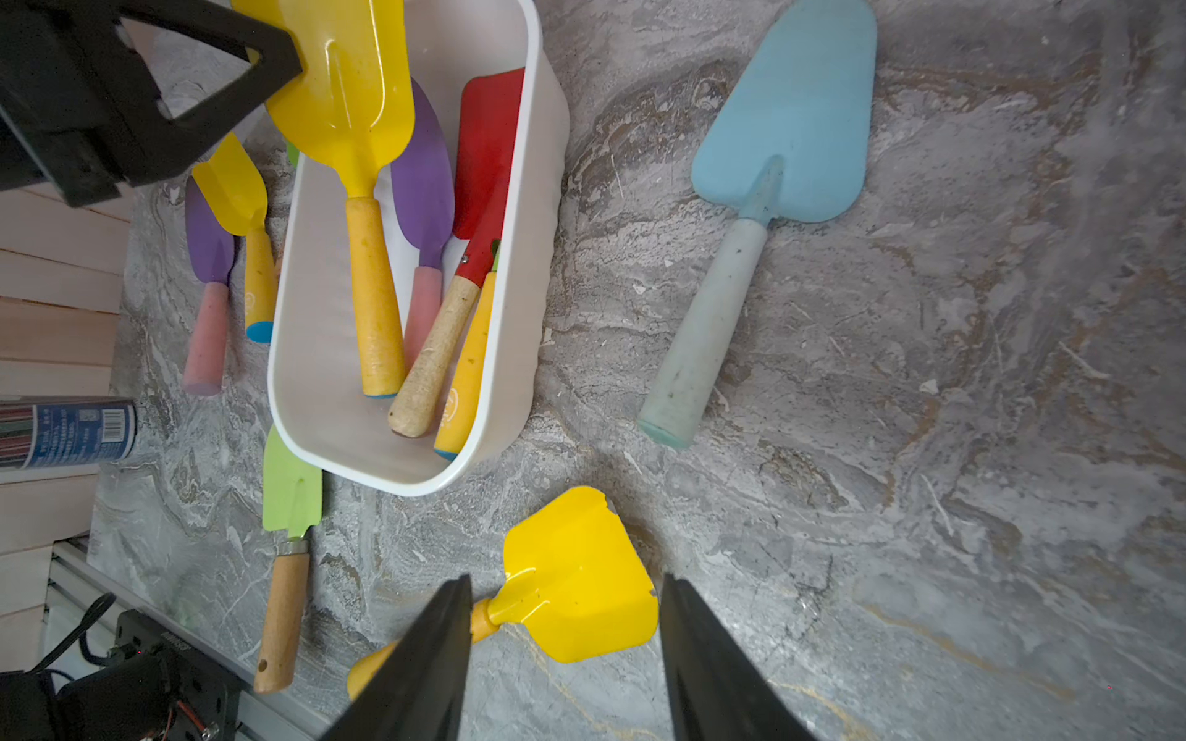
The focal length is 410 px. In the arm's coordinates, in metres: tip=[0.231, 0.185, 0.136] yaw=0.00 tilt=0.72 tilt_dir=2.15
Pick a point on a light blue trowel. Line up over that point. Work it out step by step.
Light blue trowel: pixel (789, 128)
Going straight down, the gripper lands at: (681, 502)
Gap right in the picture ~ 0.056 m
Gap up in the picture ~ 0.167 m
Picture right, in the arm's axes = (cos(yaw), sin(yaw)) = (cos(0.00), sin(0.00)) = (1.000, 0.000)
Picture up, in the arm's axes = (-sin(yaw), cos(yaw)) = (0.000, 1.000)
Move = gap right * picture right + gap up * picture up = 0.056 * (1.000, 0.000) + 0.167 * (0.000, 1.000) = (0.056, 0.167) m
New position = tip + move = (0.231, 0.185) + (0.056, 0.167) = (0.287, 0.352) m
Length of the move = sqrt(0.056**2 + 0.167**2) = 0.176 m
Already lined up (within 0.02 m)? 0.176 >= 0.02, so no
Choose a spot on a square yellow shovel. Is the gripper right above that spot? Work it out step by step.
Square yellow shovel: pixel (579, 615)
Going straight down, the gripper lands at: (681, 502)
Gap right in the picture ~ -0.054 m
Gap up in the picture ~ -0.058 m
Picture right, in the arm's axes = (cos(yaw), sin(yaw)) = (cos(0.00), sin(0.00)) = (1.000, 0.000)
Picture up, in the arm's axes = (-sin(yaw), cos(yaw)) = (0.000, 1.000)
Move = gap right * picture right + gap up * picture up = -0.054 * (1.000, 0.000) + (-0.058) * (0.000, 1.000) = (-0.054, -0.058) m
New position = tip + move = (0.231, 0.185) + (-0.054, -0.058) = (0.177, 0.127) m
Length of the move = sqrt((-0.054)**2 + (-0.058)**2) = 0.079 m
Lined up (within 0.02 m)? 0.079 >= 0.02, so no
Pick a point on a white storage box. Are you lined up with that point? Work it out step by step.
White storage box: pixel (301, 359)
Going straight down, the gripper lands at: (681, 502)
Gap right in the picture ~ -0.222 m
Gap up in the picture ~ 0.073 m
Picture right, in the arm's axes = (cos(yaw), sin(yaw)) = (cos(0.00), sin(0.00)) = (1.000, 0.000)
Picture up, in the arm's axes = (-sin(yaw), cos(yaw)) = (0.000, 1.000)
Move = gap right * picture right + gap up * picture up = -0.222 * (1.000, 0.000) + 0.073 * (0.000, 1.000) = (-0.222, 0.073) m
New position = tip + move = (0.231, 0.185) + (-0.222, 0.073) = (0.009, 0.258) m
Length of the move = sqrt((-0.222)**2 + 0.073**2) = 0.234 m
Lined up (within 0.02 m)? 0.234 >= 0.02, so no
